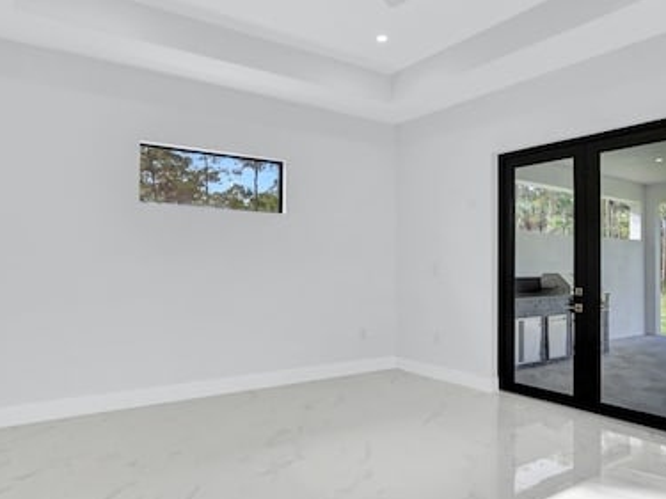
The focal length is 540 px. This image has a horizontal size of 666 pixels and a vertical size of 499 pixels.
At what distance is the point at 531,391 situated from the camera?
4.78 metres

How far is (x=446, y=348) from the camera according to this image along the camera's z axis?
554 centimetres

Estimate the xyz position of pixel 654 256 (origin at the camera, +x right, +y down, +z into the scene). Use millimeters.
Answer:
(2420, 55, 3916)

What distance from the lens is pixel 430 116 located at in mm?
5801

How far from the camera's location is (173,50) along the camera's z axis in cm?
429

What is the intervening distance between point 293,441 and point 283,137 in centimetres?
302

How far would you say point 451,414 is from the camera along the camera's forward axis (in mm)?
4297

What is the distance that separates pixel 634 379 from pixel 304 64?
385cm

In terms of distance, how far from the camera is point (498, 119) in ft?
16.5

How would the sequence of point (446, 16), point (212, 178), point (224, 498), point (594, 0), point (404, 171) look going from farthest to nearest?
point (404, 171) → point (212, 178) → point (446, 16) → point (594, 0) → point (224, 498)

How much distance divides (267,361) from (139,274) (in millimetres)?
1480

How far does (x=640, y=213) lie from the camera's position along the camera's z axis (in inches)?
157

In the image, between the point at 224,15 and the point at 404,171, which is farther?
the point at 404,171

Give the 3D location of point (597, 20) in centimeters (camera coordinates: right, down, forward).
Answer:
(178, -153, 356)

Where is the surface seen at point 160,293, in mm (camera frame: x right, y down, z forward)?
(-1489, 392, 4778)

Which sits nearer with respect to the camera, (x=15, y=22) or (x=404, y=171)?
(x=15, y=22)

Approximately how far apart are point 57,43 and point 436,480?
13.4 ft

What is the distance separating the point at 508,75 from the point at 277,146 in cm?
227

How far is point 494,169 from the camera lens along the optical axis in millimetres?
5089

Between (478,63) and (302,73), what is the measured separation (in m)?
1.54

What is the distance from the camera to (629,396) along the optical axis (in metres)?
4.04

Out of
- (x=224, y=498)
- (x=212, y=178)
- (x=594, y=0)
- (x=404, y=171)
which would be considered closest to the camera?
(x=224, y=498)
